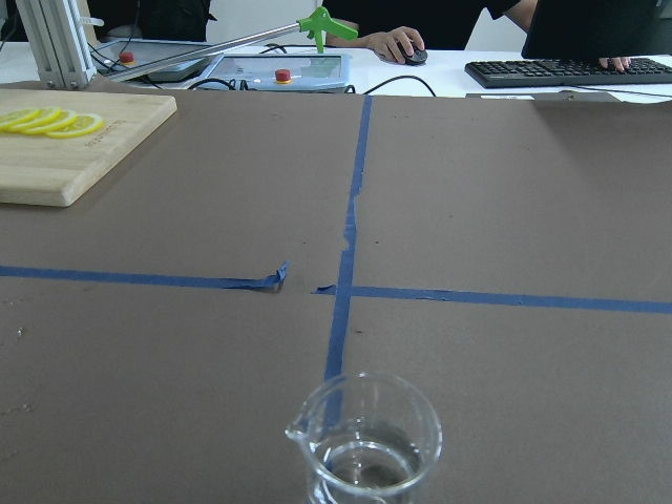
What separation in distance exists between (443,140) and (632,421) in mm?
352

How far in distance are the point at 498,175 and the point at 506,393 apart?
257 mm

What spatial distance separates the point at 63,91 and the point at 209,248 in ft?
1.278

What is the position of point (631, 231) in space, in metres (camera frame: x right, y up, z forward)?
(0.231, 0.015, 0.381)

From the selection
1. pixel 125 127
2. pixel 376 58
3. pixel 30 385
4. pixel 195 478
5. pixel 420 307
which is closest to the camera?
pixel 195 478

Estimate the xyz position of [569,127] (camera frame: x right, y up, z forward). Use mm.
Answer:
(266, 140, 555)

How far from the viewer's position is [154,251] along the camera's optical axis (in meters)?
0.357

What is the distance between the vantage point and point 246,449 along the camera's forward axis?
227 millimetres

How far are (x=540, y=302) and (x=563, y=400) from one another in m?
0.077

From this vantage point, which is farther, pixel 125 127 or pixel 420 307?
pixel 125 127

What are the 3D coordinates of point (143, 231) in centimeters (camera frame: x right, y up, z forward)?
(-15.1, 1.5, 37.8)

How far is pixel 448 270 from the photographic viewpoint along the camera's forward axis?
0.340 metres

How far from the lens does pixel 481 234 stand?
37.6 cm

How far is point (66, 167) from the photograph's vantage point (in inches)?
16.88

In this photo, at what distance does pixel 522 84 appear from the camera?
1.001 metres

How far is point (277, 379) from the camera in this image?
0.261 meters

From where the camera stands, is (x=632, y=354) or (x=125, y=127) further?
(x=125, y=127)

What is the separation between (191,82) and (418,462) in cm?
98.4

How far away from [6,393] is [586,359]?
31.4 centimetres

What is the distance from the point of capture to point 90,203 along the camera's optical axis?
1.358 feet

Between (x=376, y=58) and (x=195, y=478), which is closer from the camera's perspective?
(x=195, y=478)

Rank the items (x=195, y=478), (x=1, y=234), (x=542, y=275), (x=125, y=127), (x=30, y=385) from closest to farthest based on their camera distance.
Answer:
(x=195, y=478) < (x=30, y=385) < (x=542, y=275) < (x=1, y=234) < (x=125, y=127)

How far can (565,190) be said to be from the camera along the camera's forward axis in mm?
435
